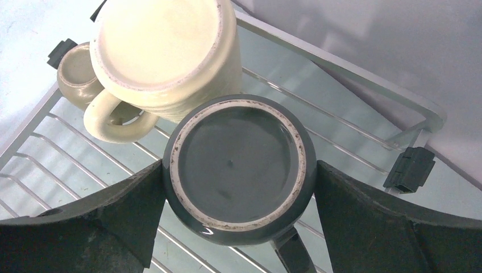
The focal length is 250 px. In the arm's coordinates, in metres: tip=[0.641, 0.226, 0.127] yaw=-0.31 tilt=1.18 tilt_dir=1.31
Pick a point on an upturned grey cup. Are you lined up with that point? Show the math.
Upturned grey cup: pixel (239, 136)
Spot straight below the gripper: (240, 164)
Gap right in the picture ≈ 0.002 m
Gap up in the picture ≈ 0.010 m
Picture right, in the arm's axes = (cos(yaw), sin(yaw)) = (cos(-0.31), sin(-0.31)) = (0.952, -0.305)
Picture up, in the arm's axes = (-sin(yaw), cos(yaw)) = (0.305, 0.952)
Move = gap right × picture right + gap up × picture up = 0.002 × (0.952, -0.305) + 0.010 × (0.305, 0.952) = (0.005, 0.009) m
New position = tip + move = (0.641, 0.226) + (0.005, 0.009) = (0.646, 0.235) m
Length of the move = √(0.005² + 0.009²) = 0.010 m
Lined up (within 0.02 m)? 0.010 < 0.02, so yes
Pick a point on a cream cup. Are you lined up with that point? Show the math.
Cream cup: pixel (165, 45)
Spot straight below the gripper: (240, 164)
Gap right in the picture ≈ -0.045 m
Gap up in the picture ≈ 0.073 m
Picture right, in the arm's axes = (cos(yaw), sin(yaw)) = (cos(-0.31), sin(-0.31)) = (0.952, -0.305)
Picture up, in the arm's axes = (-sin(yaw), cos(yaw)) = (0.305, 0.952)
Move = gap right × picture right + gap up × picture up = -0.045 × (0.952, -0.305) + 0.073 × (0.305, 0.952) = (-0.021, 0.083) m
New position = tip + move = (0.641, 0.226) + (-0.021, 0.083) = (0.620, 0.309) m
Length of the move = √((-0.021)² + 0.083²) = 0.086 m
Lined up (within 0.02 m)? 0.086 ≥ 0.02, so no
